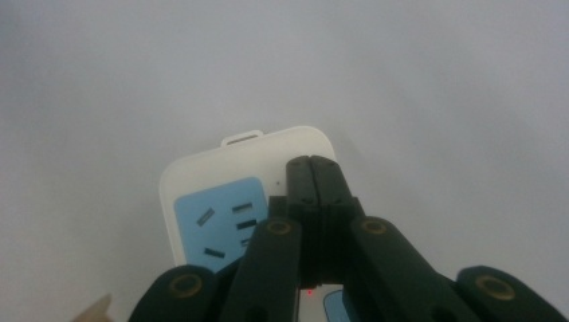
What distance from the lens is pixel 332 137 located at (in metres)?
0.15

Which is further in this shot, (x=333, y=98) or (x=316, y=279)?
(x=333, y=98)

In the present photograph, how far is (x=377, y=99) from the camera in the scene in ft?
0.50

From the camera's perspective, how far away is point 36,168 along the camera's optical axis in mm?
141

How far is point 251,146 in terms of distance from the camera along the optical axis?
117 millimetres

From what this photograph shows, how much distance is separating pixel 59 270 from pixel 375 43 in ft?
0.63

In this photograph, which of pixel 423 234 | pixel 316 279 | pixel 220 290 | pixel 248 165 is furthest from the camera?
pixel 423 234

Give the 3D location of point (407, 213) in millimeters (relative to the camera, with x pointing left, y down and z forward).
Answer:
(-61, 26, 144)

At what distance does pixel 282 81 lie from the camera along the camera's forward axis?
15.2 centimetres

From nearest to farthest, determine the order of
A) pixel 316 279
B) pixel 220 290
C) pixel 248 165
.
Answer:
1. pixel 220 290
2. pixel 316 279
3. pixel 248 165

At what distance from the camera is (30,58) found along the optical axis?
5.84 inches

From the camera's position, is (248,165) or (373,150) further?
(373,150)

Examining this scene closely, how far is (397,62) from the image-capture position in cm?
15.5

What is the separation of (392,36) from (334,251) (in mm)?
128

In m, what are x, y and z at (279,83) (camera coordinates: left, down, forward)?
(0.002, -0.040, 0.152)

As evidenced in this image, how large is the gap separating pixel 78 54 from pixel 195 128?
7.3cm

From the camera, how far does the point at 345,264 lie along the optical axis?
7.7 cm

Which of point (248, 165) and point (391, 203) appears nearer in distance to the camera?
point (248, 165)

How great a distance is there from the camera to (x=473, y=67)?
15.6 cm

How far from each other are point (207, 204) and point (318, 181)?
50 millimetres

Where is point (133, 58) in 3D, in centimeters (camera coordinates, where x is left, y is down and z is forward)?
(7.8, -5.3, 15.0)

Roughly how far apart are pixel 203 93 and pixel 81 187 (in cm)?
7.5

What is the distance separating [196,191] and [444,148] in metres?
0.12
